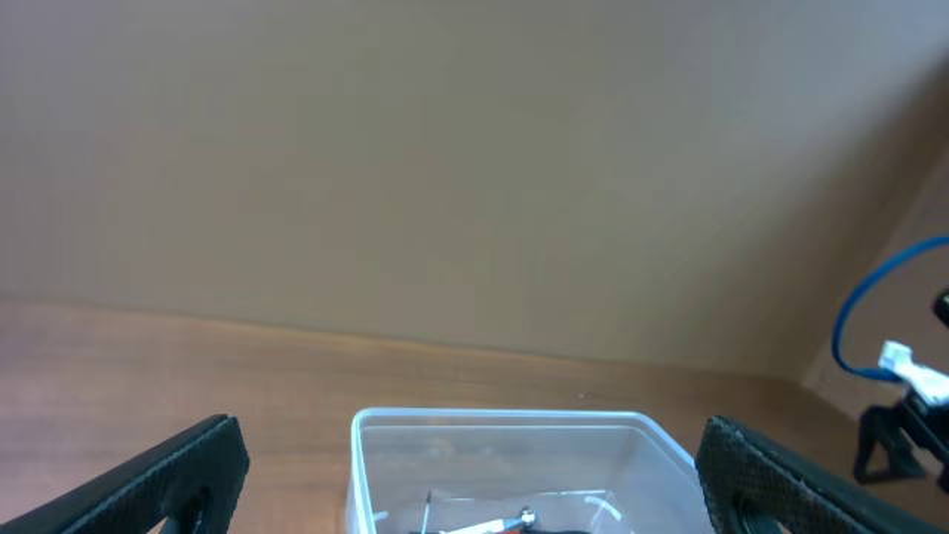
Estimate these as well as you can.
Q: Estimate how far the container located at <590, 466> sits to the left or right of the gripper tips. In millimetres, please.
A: right: 119
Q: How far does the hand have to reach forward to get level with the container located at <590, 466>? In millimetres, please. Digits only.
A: 283
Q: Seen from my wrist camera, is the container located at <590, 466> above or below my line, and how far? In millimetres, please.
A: down: 327
